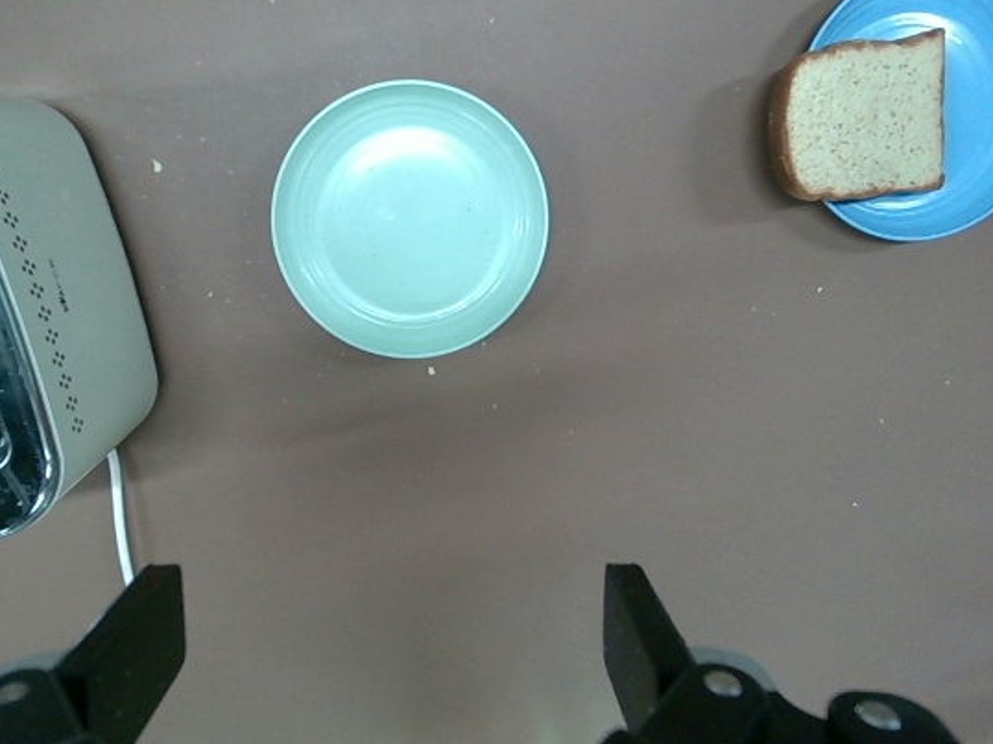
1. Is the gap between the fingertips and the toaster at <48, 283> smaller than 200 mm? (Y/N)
N
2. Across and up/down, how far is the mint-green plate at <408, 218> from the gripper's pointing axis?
Move the gripper 1.4 cm left and 9.6 cm up.
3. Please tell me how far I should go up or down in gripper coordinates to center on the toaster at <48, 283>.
The up/down move of the end effector in its own frame that lines it up with the toaster at <48, 283> is 5.6 cm up.
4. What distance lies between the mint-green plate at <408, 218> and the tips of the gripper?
That's about 38.8 cm.
